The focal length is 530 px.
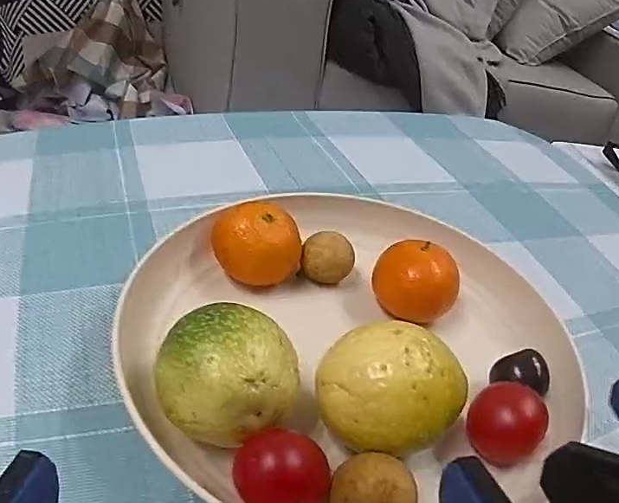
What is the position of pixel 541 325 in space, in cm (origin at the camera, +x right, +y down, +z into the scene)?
(11.1, 3.3, 23.5)

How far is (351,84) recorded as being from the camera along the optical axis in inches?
39.01

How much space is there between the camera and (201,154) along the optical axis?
0.363 metres

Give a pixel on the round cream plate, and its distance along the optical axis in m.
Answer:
[168,280], 0.229 m

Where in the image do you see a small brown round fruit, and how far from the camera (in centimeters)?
(373, 494), 14.5 centimeters

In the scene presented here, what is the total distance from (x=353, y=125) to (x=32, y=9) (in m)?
1.241

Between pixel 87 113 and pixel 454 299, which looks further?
pixel 87 113

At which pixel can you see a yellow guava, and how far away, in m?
[390, 386], 0.158 m

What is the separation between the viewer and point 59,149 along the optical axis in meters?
0.348

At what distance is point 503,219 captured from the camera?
35.8 cm

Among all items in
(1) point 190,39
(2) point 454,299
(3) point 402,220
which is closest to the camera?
(2) point 454,299

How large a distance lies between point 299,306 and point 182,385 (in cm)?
10.0

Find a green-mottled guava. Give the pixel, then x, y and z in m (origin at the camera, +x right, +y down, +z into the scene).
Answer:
(226,373), at (-0.024, 0.035, 0.150)

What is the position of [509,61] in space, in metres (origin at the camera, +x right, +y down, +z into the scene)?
(0.520, -0.495, 1.246)

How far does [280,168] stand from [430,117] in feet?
0.683

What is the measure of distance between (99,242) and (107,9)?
4.176 feet

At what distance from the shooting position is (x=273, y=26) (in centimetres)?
86.4

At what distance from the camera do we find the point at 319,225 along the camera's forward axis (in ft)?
0.919

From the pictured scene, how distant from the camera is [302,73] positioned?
94.7 cm

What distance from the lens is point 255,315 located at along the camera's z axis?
0.554ft

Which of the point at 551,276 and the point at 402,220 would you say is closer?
the point at 402,220

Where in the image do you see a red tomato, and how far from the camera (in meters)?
(282,473), 0.142 meters
